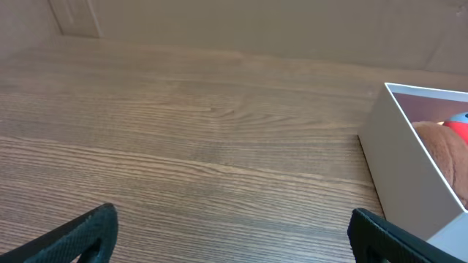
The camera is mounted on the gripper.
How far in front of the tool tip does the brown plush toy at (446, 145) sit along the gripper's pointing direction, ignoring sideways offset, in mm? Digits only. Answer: 131
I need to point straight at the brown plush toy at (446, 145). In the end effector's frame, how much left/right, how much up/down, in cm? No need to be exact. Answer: right: 21 / down: 4
